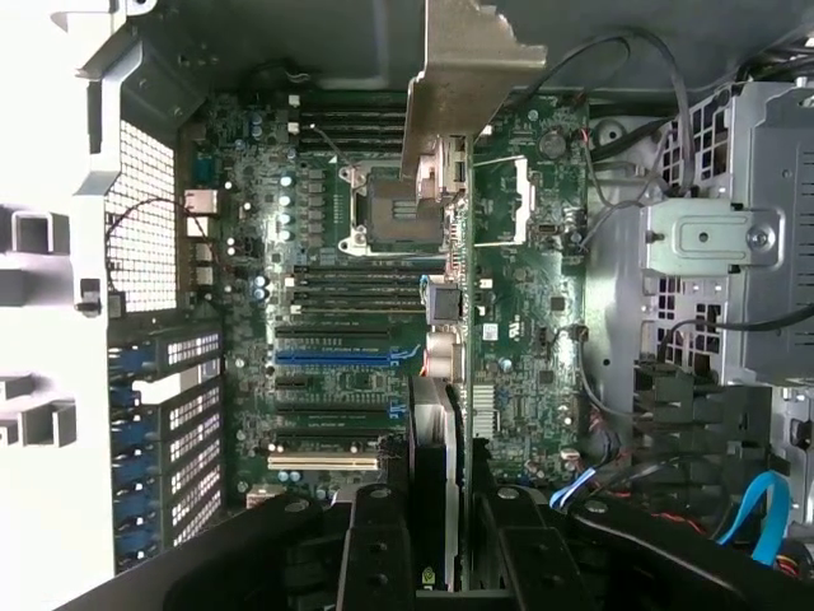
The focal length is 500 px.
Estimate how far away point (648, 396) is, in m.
0.338
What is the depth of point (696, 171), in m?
0.352
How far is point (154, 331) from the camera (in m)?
0.299
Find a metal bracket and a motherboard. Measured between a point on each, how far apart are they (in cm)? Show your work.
Metal bracket: at (696, 238), depth: about 31.5 cm
Motherboard: at (326, 273), depth: about 39.0 cm
Difference in the image plane: about 24.7 cm
Depth difference = 39.0 - 31.5 = 7.5 cm
Distance = sqrt(difference in the image plane^2 + depth difference^2) = sqrt(24.7^2 + 7.5^2) = 25.8 cm
